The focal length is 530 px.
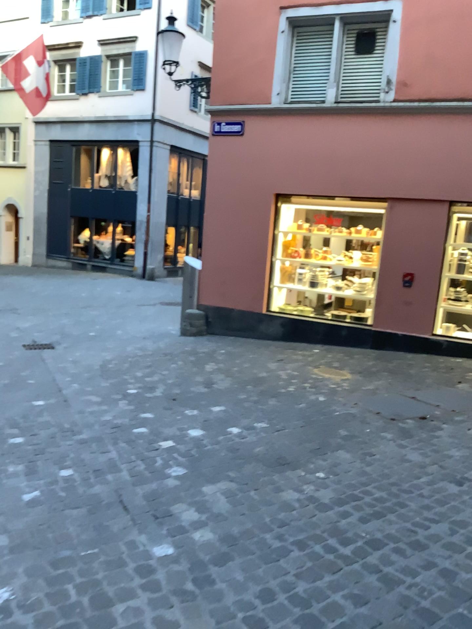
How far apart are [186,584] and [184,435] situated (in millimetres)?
1752

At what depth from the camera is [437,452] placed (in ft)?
11.5

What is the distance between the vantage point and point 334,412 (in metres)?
4.31

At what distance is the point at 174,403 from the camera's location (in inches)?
181

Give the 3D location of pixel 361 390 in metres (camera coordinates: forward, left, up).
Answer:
(4.91, -1.17, -0.77)

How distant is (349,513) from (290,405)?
1861 mm

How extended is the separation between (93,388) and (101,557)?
9.46 ft

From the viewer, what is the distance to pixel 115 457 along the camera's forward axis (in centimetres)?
336

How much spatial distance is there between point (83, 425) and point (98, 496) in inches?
47.6

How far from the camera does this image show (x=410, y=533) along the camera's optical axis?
2508 millimetres

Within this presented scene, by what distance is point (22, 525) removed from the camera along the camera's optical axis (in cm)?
246

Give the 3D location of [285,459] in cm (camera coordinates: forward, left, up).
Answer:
(340, -32, -98)

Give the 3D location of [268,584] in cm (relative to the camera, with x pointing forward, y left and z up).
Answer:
(207, -13, -109)

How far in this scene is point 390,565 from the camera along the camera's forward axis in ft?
7.34

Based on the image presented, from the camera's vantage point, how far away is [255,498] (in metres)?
2.84

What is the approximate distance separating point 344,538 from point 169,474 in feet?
3.72

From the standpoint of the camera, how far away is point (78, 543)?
233 centimetres
